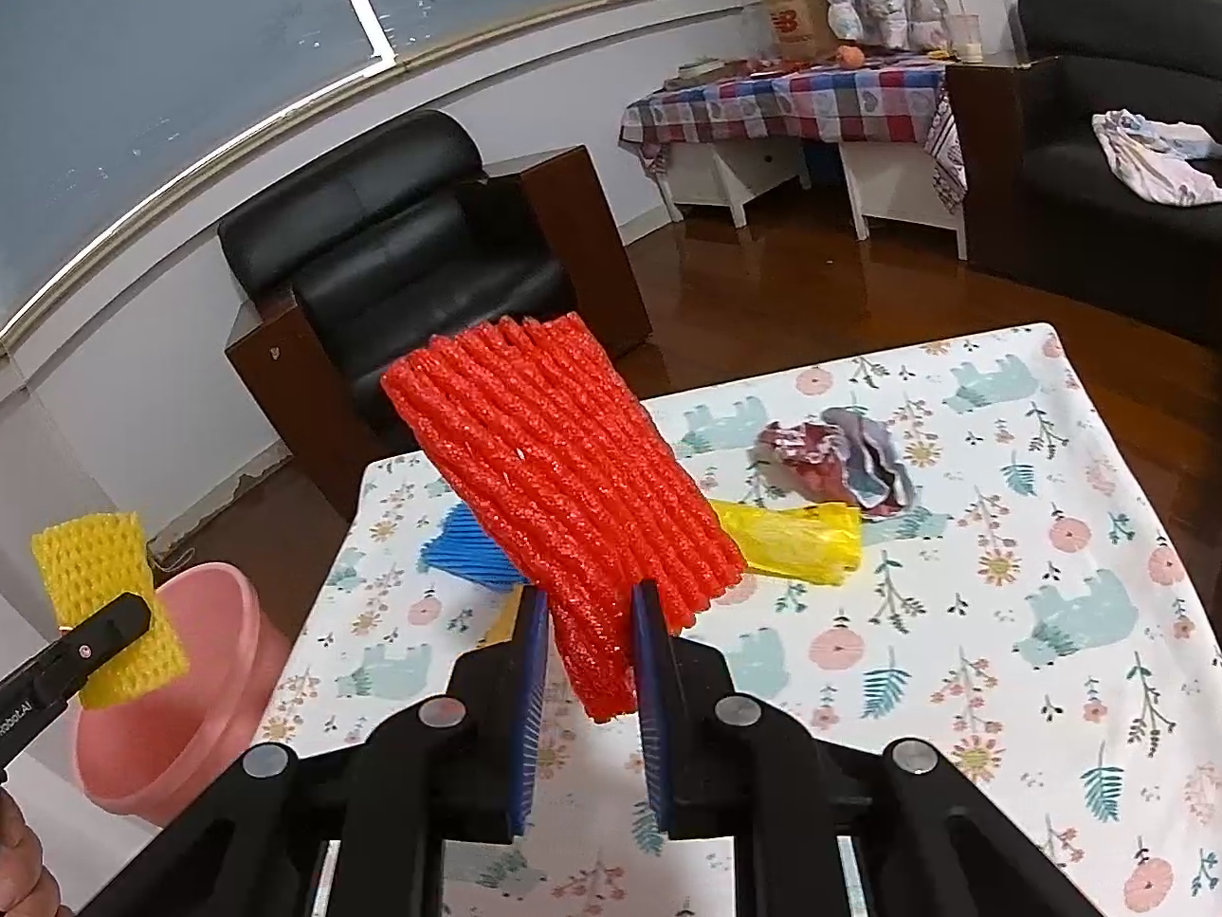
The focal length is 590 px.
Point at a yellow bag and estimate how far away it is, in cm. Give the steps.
Position in the image: (808, 542)
Edges: (784, 578), (785, 509)
Apparent span = sqrt((785 - 784)^2 + (578 - 509)^2) = 69 px
Actual span: about 3.1 cm
Distance = focal length * actual span / apparent span = 590 * 3.1 / 69 = 26.5 cm
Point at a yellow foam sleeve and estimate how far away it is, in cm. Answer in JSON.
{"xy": [91, 559], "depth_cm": 17.5}
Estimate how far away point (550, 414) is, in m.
0.129
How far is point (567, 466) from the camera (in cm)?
12.8
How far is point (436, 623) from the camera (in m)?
0.320
